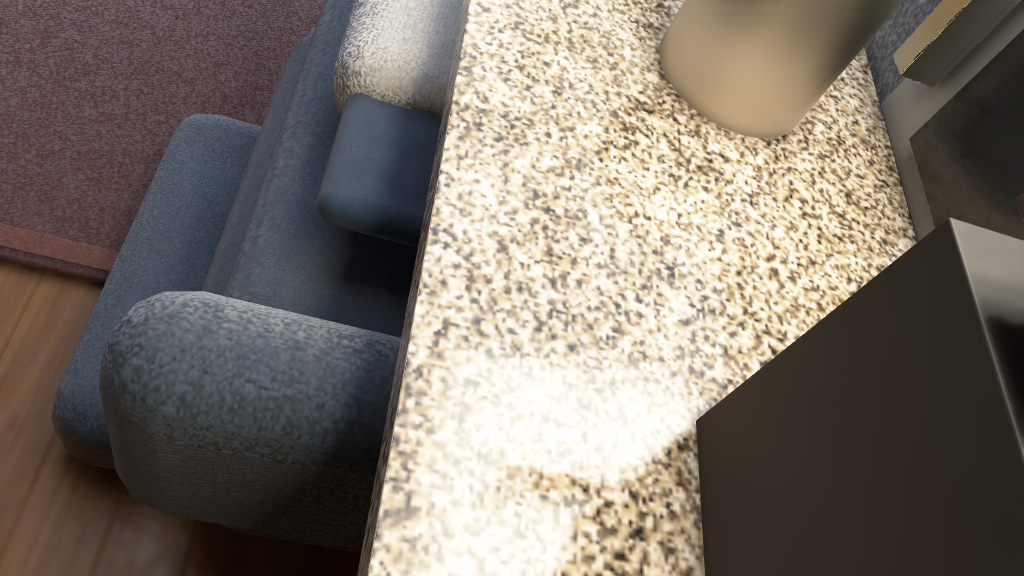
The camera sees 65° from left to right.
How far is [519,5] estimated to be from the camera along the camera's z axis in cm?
94.7

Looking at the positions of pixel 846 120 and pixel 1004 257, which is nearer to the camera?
pixel 1004 257

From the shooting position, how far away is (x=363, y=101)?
99.9cm

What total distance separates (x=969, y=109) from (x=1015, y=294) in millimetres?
542

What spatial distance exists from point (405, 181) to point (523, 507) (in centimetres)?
46.8

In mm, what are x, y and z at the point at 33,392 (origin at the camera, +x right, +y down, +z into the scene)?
(-870, 190, 1463)

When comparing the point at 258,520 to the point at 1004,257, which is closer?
the point at 1004,257

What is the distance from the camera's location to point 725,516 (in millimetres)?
621

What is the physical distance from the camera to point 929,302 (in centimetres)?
46.8

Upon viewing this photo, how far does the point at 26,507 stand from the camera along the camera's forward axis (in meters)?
1.361

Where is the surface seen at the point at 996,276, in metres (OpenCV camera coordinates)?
(0.273, -0.006, 0.454)

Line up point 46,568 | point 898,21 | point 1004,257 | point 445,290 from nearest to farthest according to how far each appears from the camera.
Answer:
1. point 1004,257
2. point 445,290
3. point 898,21
4. point 46,568

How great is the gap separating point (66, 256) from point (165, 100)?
477mm

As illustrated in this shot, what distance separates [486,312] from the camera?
697 mm

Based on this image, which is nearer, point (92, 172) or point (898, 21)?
point (898, 21)

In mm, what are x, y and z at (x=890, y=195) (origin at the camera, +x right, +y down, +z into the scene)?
(462, -113, 981)

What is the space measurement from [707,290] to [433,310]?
0.935 ft

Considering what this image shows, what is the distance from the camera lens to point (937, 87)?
981mm

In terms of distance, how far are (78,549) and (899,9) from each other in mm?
1521

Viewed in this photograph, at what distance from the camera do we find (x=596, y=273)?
0.762 metres

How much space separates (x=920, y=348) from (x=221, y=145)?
4.758 feet

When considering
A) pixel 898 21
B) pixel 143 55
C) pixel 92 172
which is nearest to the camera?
pixel 898 21

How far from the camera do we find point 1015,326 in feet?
1.427
